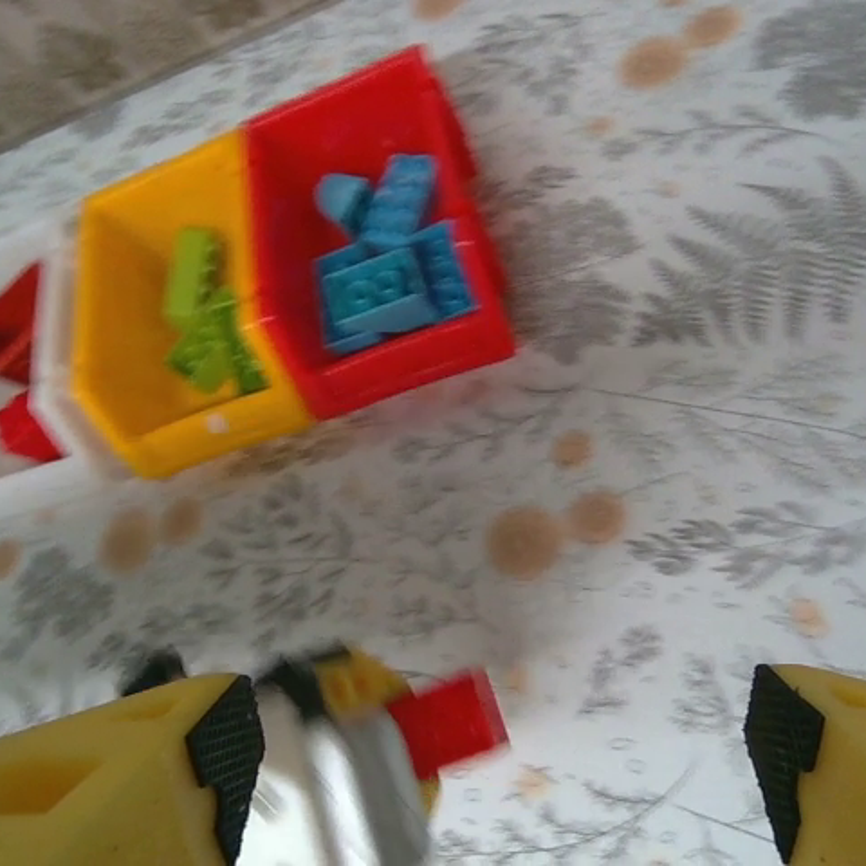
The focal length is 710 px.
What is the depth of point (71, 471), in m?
0.422
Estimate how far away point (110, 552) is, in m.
0.446
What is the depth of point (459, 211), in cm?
34.5
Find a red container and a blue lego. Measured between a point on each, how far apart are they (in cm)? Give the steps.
Red container: at (390, 109), depth: about 41.5 cm
Blue lego: at (403, 199), depth: about 42.5 cm
Difference across the image: about 5.1 cm
Depth difference = 42.5 - 41.5 = 1.0 cm
Straight-line distance = sqrt(difference across the image^2 + depth difference^2) = sqrt(5.1^2 + 1.0^2) = 5.2 cm
